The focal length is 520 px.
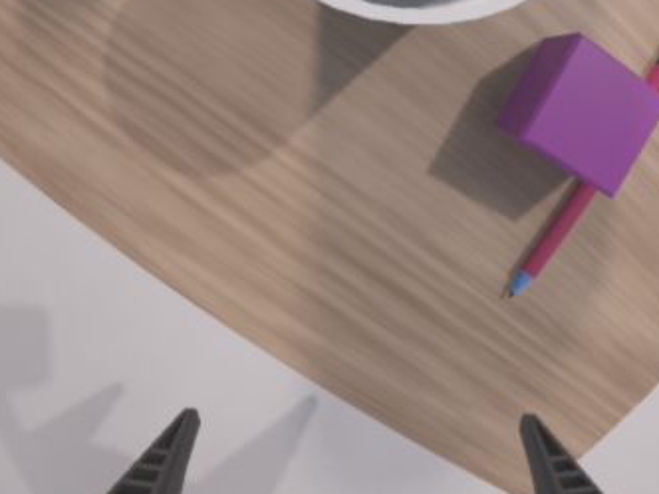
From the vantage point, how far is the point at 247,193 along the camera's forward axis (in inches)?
8.55

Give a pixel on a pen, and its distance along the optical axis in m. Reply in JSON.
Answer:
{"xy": [584, 193], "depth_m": 0.195}

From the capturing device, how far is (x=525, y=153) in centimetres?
20.1

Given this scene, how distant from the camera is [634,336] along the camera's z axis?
0.22 m

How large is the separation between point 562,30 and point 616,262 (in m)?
0.11

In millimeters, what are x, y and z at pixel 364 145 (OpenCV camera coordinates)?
(14, -41, 207)

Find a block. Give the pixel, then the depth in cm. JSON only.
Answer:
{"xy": [582, 112], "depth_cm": 15.4}

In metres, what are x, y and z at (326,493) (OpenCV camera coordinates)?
(-0.003, 0.140, 0.271)

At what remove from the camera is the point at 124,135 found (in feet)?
0.70

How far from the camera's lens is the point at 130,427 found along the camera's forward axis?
268mm

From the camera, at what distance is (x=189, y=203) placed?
22.1cm

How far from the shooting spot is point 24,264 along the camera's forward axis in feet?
0.79

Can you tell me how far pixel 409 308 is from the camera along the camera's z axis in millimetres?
229
